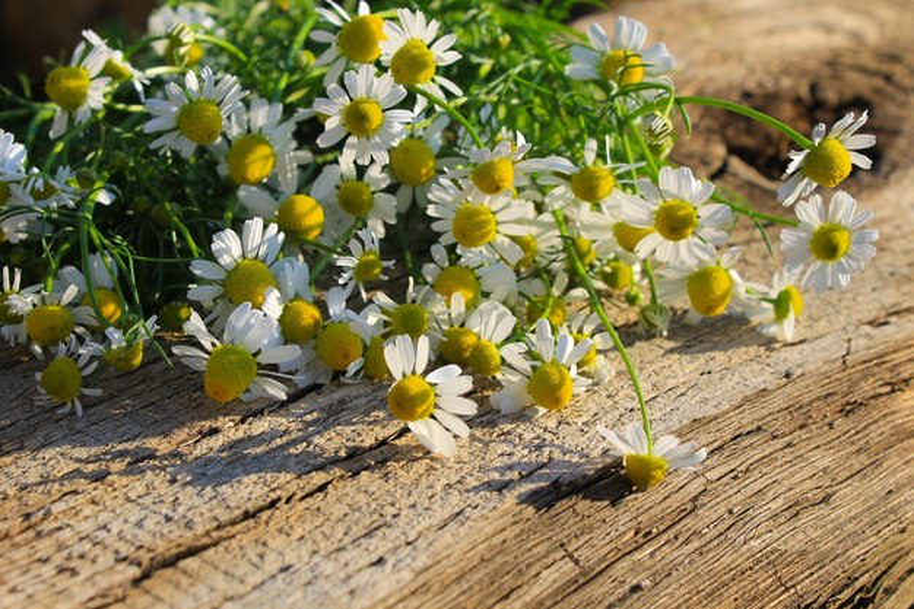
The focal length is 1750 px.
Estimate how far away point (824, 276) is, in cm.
30.1
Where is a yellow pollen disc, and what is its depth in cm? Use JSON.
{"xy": [228, 373], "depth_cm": 27.3}
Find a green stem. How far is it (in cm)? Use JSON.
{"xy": [605, 320], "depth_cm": 27.7}
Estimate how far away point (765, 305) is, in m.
0.319
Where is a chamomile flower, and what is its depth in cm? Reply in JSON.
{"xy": [238, 357], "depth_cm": 27.5}
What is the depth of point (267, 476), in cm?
26.4
